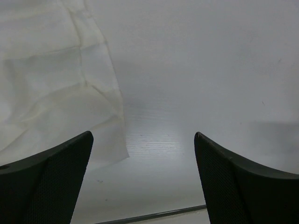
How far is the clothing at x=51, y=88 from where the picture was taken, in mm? about 242 mm
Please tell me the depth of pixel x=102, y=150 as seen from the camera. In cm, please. about 29.0 cm
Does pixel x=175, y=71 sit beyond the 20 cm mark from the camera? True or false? true
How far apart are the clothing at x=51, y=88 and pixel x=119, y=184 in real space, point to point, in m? about 0.188 m
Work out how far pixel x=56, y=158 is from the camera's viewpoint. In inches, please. about 3.7 in
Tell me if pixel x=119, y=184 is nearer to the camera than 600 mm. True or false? true
